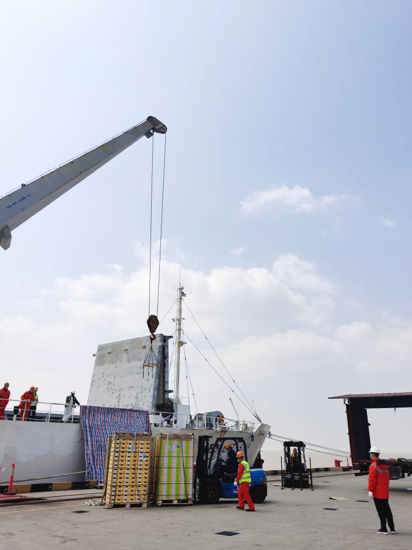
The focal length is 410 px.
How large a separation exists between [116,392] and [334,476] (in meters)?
14.7

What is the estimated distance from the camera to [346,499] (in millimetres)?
13484

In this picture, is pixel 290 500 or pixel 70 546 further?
pixel 290 500

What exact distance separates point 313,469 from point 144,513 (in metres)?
25.1

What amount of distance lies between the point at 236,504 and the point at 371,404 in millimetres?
11240

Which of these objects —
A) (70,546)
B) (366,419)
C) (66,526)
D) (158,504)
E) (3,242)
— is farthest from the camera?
(366,419)

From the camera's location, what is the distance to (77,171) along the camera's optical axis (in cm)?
1527

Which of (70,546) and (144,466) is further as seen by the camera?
(144,466)

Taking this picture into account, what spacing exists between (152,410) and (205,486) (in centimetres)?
872

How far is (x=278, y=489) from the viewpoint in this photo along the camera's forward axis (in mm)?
16875

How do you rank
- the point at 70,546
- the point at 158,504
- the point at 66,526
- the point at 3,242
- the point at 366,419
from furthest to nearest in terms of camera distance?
the point at 366,419, the point at 3,242, the point at 158,504, the point at 66,526, the point at 70,546

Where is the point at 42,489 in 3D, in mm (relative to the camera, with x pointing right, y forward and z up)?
(-5685, 14086, -7419)

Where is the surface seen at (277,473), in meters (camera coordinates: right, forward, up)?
(4.55, 25.77, -12.59)

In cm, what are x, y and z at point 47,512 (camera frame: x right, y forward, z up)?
(-378, 969, -565)

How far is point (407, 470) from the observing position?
14.7 meters

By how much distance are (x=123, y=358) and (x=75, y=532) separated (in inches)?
601

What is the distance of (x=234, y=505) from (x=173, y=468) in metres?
2.10

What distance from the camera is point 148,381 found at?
2091 centimetres

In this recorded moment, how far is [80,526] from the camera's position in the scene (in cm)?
807

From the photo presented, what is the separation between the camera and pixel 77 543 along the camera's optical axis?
6.70m

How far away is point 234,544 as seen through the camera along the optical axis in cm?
665

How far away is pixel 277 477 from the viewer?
944 inches

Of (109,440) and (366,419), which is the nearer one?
(109,440)
